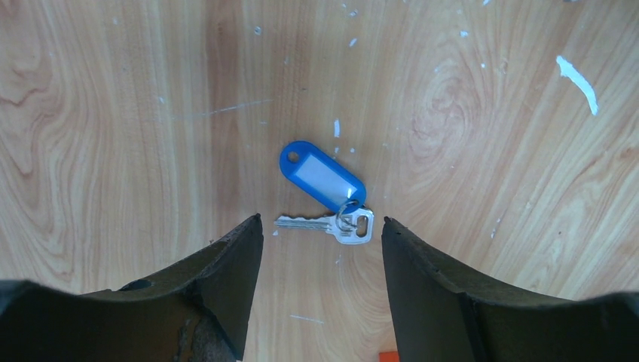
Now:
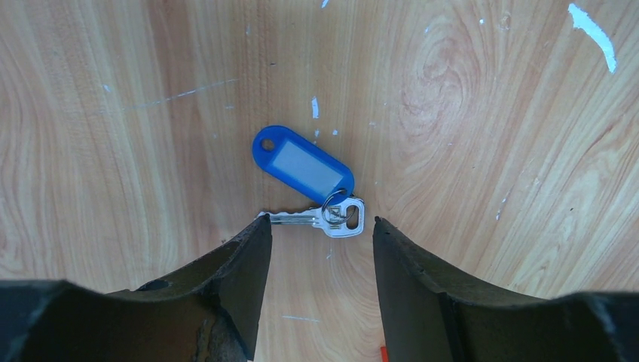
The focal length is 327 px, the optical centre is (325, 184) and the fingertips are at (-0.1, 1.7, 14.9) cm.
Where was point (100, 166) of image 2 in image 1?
[146, 165]
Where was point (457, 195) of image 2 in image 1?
[456, 213]
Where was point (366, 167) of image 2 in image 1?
[377, 183]
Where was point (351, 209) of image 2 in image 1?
[361, 219]
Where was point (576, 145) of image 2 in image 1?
[563, 175]
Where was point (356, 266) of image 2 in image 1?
[362, 272]
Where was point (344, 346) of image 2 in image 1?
[345, 349]
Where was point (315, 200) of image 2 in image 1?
[330, 208]
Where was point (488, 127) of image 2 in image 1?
[486, 155]
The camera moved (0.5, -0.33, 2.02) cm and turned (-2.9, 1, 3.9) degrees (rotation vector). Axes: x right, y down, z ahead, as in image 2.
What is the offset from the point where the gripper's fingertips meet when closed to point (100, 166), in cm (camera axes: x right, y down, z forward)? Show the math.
Match in image 1: (146, 165)
Lens distortion: small
Corrected for the turn = (146, 165) rotated by (2.9, -1, -3.9) degrees = (136, 161)
Shift in x = 136 - 100 = 36 px
Pixels from centre = 136 - 325 = -189 px
Depth = (focal length * move right - pixels from centre * move ahead) / shift = (327 * 0.5 - (-189) * 2.02) / 36 = (163.5 - (-381.78)) / 36 = 545.28 / 36 = 15.1 cm
Right of the camera = (x - centre x) * depth / focal length = (100 - 325) * 15.1 / 327 = -10.4 cm
Down from the camera = (y - centre y) * depth / focal length = (166 - 184) * 15.1 / 327 = -0.8 cm
Offset = (right, down, depth) - fingertips = (-10.4, -0.8, 15.1) - (-0.1, 1.7, 14.9) = (-10.3, -2.5, 0.2) cm
Between the fingers? no
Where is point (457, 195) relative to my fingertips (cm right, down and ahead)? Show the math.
Match in image 1: (456, 213)
Lens distortion: small
Corrected for the turn = (456, 213) rotated by (2.9, -1, -3.9) degrees = (450, 188)
Shift in x = 450 - 457 = -7 px, too small to triangulate
Depth by eye ~ 15.4 cm
Right of the camera = (x - centre x) * depth / focal length = (457 - 325) * 15.4 / 327 = 6.2 cm
Down from the camera = (y - centre y) * depth / focal length = (195 - 184) * 15.4 / 327 = 0.5 cm
Offset = (right, down, depth) - fingertips = (6.2, 0.5, 15.4) - (-0.1, 1.7, 14.9) = (6.3, -1.2, 0.5) cm
Between the fingers? no
